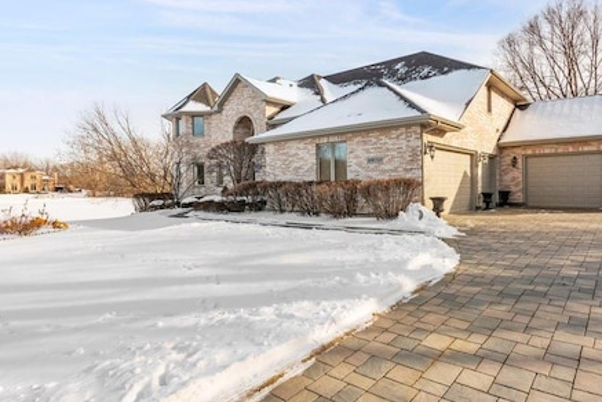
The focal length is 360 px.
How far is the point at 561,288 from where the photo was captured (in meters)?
3.85

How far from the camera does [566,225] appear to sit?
27.3 ft

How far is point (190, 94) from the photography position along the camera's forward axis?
23.8m

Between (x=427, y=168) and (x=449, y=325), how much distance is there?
26.0 feet

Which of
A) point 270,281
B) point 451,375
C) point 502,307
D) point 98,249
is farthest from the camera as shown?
point 98,249

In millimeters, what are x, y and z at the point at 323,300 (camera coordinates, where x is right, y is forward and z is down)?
(241, 3620, 980)

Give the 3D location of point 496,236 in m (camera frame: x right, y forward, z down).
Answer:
(4.14, 7.21, 0.73)

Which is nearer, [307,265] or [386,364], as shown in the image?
[386,364]

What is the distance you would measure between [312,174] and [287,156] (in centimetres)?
134

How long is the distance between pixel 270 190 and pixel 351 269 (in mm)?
7902

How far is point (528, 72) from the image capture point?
24.4m

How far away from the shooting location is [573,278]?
13.7 ft

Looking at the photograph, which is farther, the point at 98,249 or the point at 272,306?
the point at 98,249

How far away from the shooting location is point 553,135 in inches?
504

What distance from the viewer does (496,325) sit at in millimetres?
3006

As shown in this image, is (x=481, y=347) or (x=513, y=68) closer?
(x=481, y=347)

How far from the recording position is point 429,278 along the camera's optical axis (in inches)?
174

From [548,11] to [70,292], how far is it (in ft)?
99.1

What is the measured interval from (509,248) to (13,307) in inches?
270

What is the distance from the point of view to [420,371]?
7.84 ft

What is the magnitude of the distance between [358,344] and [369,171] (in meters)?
8.76

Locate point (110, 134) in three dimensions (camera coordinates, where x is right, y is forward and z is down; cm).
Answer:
(-896, 1818, -327)

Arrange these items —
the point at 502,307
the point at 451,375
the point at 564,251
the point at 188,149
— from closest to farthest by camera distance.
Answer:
the point at 451,375
the point at 502,307
the point at 564,251
the point at 188,149
